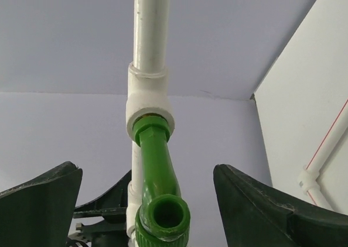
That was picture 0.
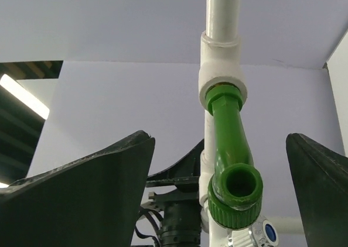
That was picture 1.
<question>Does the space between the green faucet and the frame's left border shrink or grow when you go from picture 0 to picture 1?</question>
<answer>grow</answer>
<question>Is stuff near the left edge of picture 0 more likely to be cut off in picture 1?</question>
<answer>no</answer>
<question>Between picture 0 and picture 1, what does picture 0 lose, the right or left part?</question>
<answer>left</answer>
